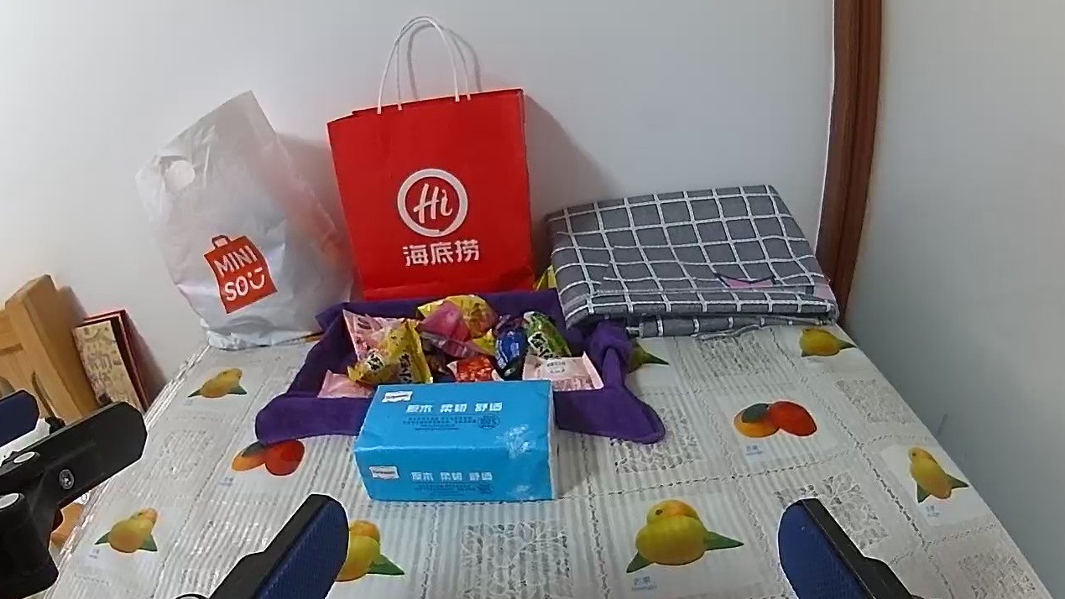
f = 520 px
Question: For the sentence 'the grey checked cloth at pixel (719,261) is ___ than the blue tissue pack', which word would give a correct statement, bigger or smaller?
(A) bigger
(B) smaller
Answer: A

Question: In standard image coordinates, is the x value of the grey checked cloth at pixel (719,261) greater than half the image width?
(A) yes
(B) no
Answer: A

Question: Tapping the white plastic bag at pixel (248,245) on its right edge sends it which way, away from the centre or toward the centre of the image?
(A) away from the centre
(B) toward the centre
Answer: A

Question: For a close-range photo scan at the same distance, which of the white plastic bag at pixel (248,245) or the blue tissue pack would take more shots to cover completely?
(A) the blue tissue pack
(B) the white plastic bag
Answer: B

